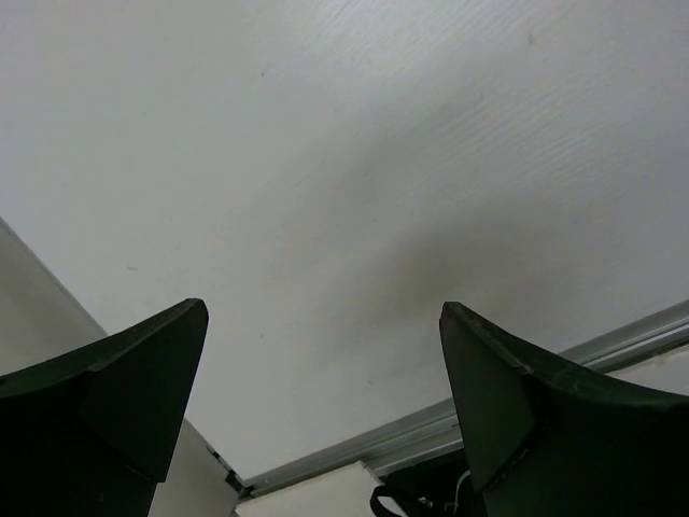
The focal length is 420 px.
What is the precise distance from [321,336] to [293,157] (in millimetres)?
153

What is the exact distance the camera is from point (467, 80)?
265mm

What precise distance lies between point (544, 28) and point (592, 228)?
0.428 ft

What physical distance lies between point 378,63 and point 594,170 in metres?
0.15

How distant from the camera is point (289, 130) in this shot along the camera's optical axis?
306 mm

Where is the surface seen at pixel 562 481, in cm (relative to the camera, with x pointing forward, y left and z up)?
(7.0, -3.8, -3.7)

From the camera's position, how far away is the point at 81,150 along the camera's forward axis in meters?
0.35

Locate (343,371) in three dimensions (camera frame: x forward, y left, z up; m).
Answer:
(0.377, -0.007, -0.097)

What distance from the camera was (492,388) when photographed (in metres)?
0.10

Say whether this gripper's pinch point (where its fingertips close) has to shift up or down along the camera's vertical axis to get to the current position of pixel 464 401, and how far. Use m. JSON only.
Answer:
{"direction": "down", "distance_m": 0.023}

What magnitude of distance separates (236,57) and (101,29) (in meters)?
0.11

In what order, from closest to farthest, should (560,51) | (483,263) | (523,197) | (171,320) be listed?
(171,320) → (560,51) → (523,197) → (483,263)

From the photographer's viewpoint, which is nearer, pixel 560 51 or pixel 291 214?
pixel 560 51

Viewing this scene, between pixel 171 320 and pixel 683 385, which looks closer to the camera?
pixel 171 320

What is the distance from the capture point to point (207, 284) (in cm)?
37.6

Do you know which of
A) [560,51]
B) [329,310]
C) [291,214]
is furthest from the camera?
[329,310]

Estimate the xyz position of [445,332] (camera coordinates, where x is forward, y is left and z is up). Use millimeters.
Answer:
(144, -37, -24)

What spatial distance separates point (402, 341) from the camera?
35.1 centimetres

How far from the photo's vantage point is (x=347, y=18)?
0.27 metres

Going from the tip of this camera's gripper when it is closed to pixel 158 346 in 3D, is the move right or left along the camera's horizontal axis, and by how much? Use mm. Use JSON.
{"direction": "left", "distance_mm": 42}

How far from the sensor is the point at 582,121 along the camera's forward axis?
25.9cm

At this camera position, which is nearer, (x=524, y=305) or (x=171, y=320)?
(x=171, y=320)

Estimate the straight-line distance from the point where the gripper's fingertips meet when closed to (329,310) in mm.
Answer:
207

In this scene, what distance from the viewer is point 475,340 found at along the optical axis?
11.1 centimetres

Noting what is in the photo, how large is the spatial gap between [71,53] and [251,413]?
13.82 inches

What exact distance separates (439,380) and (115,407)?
307mm

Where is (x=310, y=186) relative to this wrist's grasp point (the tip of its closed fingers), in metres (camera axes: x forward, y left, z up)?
(0.168, 0.014, 0.073)
